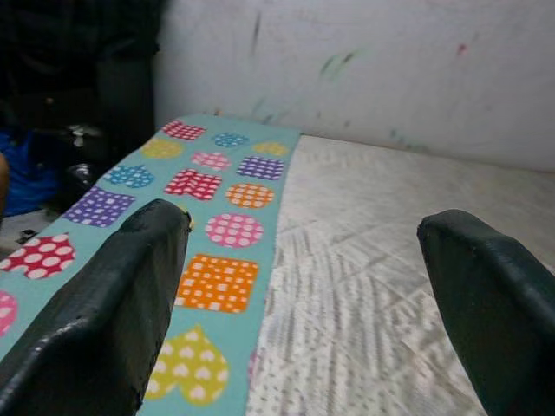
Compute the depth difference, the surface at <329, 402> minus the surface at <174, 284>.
386 millimeters
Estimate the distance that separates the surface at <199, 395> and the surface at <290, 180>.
673 millimeters
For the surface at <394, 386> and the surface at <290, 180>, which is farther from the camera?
The surface at <290, 180>
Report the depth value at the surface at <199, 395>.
462 millimeters
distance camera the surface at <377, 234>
853 millimeters
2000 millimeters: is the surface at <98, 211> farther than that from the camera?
No
